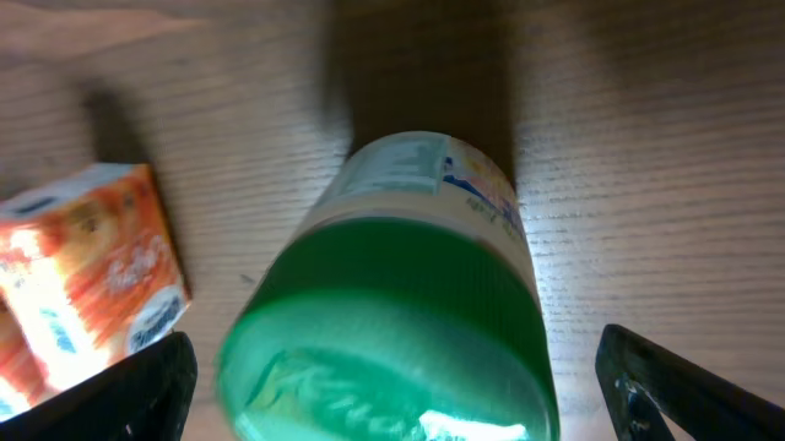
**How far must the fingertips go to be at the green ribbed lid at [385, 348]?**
Something like 36 millimeters.

